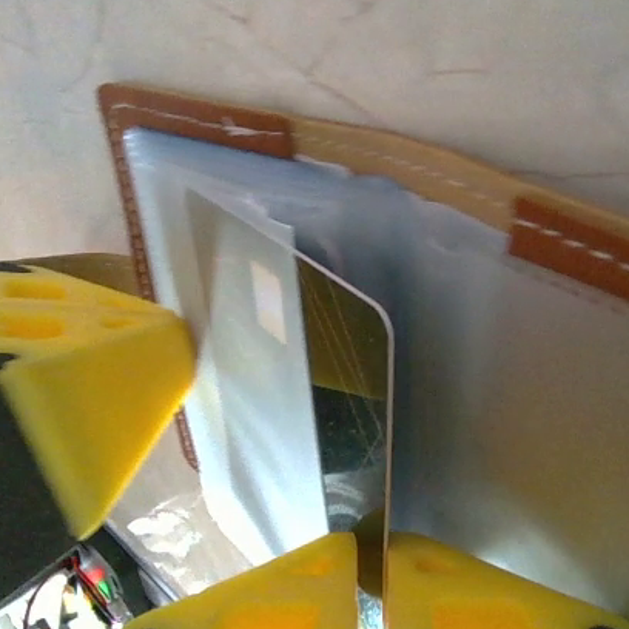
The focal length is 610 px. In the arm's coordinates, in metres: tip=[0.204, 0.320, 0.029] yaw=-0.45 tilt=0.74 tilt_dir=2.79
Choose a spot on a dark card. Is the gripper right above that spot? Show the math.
Dark card: pixel (347, 420)
Spot straight below the gripper: (428, 513)
Gap right in the image ≈ -0.010 m
Gap up in the image ≈ 0.018 m
Image right, in the arm's axes = (cos(yaw), sin(yaw)) = (cos(-0.45), sin(-0.45)) = (0.900, -0.435)
Image up, in the arm's axes = (-sin(yaw), cos(yaw)) = (0.435, 0.900)
Move = gap right × image right + gap up × image up = -0.010 × (0.900, -0.435) + 0.018 × (0.435, 0.900) = (-0.001, 0.021) m
Target = tip + move = (0.204, 0.320) + (-0.001, 0.021) = (0.203, 0.341) m
Distance to move = √((-0.001)² + 0.021²) = 0.021 m
Lined up (within 0.02 m)? 0.021 ≥ 0.02, so no
